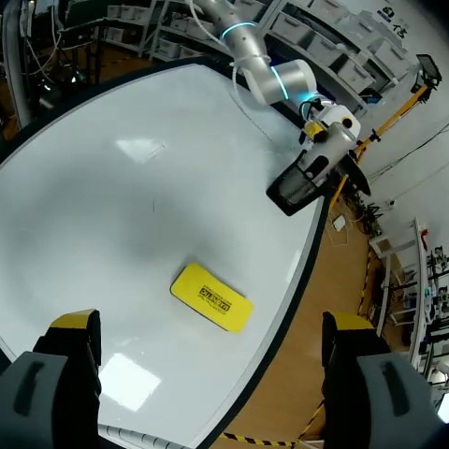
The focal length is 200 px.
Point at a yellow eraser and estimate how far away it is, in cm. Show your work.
Position in the image: (195, 287)
Opposite edges: (201, 314), (223, 283)
Span in the image = sqrt((223 - 201)**2 + (314 - 283)**2) = 38 px
True span ~ 4.9 cm
Distance from the camera = focal length * true span / span in the image = 200 * 4.9 / 38 = 25.8 cm
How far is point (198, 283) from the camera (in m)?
0.242
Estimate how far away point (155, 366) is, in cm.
20.4
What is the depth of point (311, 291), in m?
1.306
